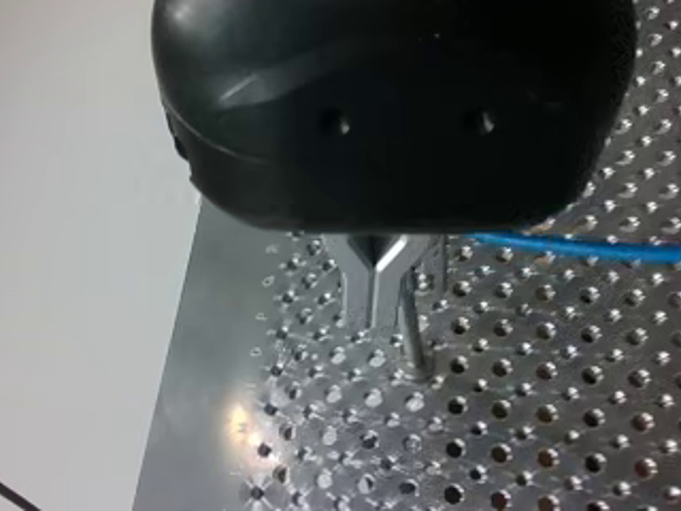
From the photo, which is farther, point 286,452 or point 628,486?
point 286,452

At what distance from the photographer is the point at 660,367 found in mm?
301

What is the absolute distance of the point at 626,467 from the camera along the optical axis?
285 mm

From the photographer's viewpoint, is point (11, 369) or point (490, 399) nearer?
point (490, 399)

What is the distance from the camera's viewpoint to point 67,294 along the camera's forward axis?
368 millimetres

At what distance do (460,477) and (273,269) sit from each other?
14.4 centimetres

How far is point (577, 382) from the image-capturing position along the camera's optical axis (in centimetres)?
30.3

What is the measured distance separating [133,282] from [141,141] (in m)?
0.098

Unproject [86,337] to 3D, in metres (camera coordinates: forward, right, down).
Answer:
(0.354, -0.141, 0.045)

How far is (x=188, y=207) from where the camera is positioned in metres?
0.381

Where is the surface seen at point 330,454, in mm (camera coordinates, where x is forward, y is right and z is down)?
(306, -5, 95)

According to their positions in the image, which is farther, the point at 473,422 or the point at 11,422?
the point at 11,422

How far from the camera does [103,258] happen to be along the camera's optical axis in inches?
14.76

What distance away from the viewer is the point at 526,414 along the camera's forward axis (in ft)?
0.987

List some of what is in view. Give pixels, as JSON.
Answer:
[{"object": "cable", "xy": [605, 252]}, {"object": "slim post", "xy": [413, 341]}]

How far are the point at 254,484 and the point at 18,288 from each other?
0.187 metres

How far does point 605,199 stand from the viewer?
340 millimetres

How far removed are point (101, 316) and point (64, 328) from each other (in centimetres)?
2.2
